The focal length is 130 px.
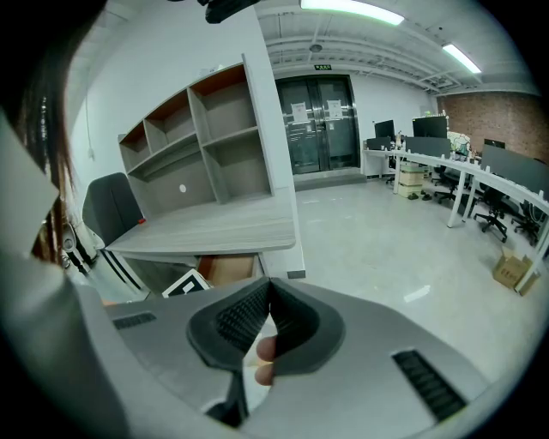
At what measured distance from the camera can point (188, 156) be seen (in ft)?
1.946

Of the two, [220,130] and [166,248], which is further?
[220,130]

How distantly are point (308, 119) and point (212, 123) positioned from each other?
3.035 meters

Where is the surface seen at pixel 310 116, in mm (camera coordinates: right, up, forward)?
(880, 2390, 2580)

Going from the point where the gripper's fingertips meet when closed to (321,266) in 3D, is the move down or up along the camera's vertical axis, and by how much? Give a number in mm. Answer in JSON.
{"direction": "down", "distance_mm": 388}

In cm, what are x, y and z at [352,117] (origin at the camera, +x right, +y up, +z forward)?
(192.8, 240.6, 242.2)

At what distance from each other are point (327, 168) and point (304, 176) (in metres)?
0.661

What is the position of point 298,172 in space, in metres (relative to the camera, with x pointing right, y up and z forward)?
(0.672, 1.137, 3.251)

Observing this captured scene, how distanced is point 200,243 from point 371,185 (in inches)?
130.86

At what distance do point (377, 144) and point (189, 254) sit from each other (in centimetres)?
336.5

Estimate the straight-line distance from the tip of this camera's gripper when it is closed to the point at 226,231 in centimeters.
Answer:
25.5

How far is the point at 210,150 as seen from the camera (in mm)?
523

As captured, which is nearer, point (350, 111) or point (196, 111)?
point (196, 111)

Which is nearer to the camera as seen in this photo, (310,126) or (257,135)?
(257,135)

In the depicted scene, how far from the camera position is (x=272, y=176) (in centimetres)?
51.6

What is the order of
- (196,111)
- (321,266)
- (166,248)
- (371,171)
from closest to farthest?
(166,248) → (196,111) → (321,266) → (371,171)

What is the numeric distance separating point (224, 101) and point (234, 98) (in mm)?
52

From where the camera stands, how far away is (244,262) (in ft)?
1.244

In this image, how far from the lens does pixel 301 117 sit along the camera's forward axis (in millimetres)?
2624

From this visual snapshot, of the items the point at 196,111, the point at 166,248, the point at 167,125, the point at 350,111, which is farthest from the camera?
the point at 350,111

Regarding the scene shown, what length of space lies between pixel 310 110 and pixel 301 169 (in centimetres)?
148.9

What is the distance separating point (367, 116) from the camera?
7.310 ft

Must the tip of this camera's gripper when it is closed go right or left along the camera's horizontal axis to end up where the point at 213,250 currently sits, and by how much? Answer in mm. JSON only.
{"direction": "left", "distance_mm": 126}

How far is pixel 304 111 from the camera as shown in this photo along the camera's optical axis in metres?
2.547

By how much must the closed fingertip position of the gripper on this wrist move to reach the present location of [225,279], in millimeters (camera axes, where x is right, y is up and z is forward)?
(-137, -136, 247)

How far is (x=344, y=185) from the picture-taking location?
9.090 ft

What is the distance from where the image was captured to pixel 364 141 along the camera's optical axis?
2525 mm
